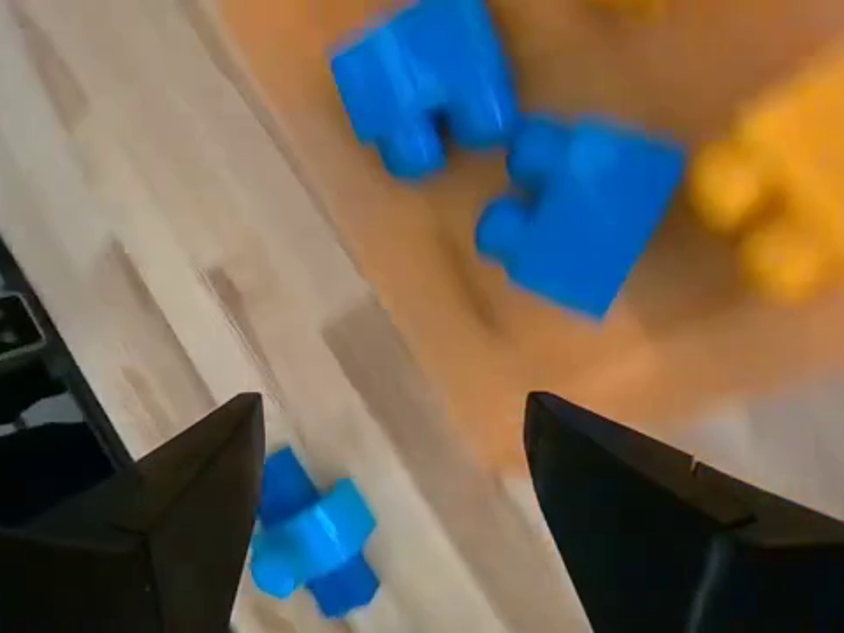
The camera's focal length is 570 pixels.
Q1. If someone denied that the glossy blue plastic block @ x=310, y=538 is farther from the camera than the yellow block @ x=795, y=181, would they be right or wrong?
(A) wrong
(B) right
A1. (A) wrong

Q2. Which way should the camera turn, left or right, for the yellow block @ x=795, y=181 to leave the frame before whatever is at the centre of the current view does?
(A) right
(B) left
A2. (B) left

Q3. If someone wrongly assumed the yellow block @ x=795, y=181 and the glossy blue plastic block @ x=310, y=538 were equally far from the camera, would they overestimate or underestimate how big the glossy blue plastic block @ x=310, y=538 is compared with the yellow block @ x=795, y=181?
(A) underestimate
(B) overestimate
A3. (A) underestimate

Q4. From the camera's view, the space between the glossy blue plastic block @ x=310, y=538 and the yellow block @ x=795, y=181 lies on which side of the yellow block @ x=795, y=181, right or left?
(A) right
(B) left
A4. (B) left

